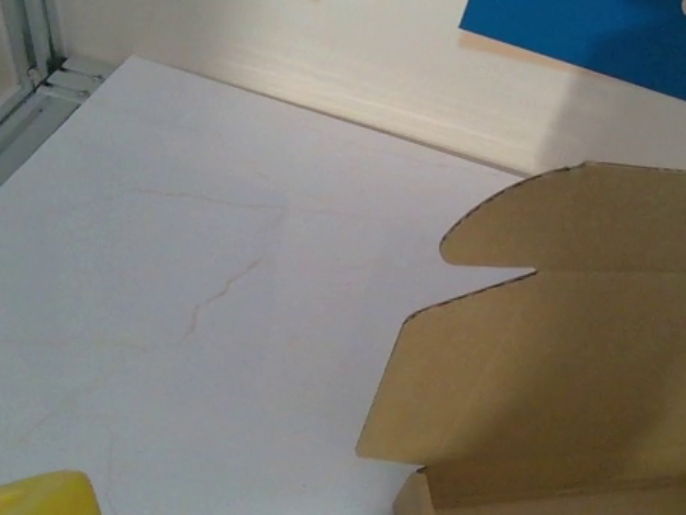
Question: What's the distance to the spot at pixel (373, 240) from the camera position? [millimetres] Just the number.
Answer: 521

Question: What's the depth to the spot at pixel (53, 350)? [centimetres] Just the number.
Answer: 39.5

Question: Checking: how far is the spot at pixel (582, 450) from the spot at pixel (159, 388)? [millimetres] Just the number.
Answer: 266

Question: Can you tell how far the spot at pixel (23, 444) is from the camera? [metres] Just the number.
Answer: 0.351

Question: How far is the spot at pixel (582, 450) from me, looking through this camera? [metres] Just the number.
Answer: 0.339

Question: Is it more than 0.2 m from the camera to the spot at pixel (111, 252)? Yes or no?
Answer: Yes.

